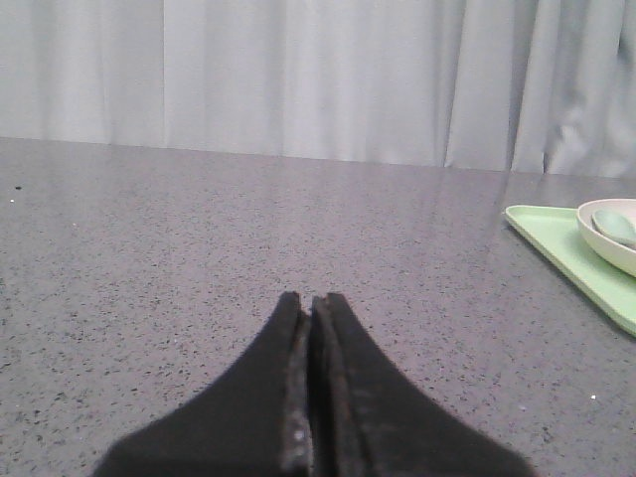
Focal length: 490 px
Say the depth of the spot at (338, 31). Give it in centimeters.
about 72 centimeters
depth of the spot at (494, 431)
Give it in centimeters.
about 24 centimeters
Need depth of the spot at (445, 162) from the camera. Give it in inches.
about 31 inches
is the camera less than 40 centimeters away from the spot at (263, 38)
no
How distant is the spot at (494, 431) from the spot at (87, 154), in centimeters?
about 64 centimeters
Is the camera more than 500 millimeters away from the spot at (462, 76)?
yes
